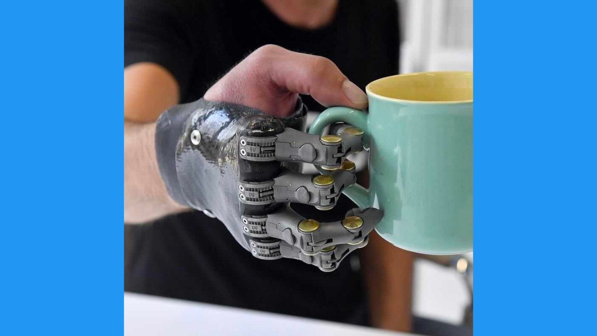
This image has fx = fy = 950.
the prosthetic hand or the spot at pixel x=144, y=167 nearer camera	the prosthetic hand
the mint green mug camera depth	556 millimetres
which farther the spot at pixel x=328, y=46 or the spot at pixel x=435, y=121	the spot at pixel x=328, y=46
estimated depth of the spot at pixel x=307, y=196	568 millimetres
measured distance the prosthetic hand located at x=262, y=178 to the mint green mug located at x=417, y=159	95 millimetres
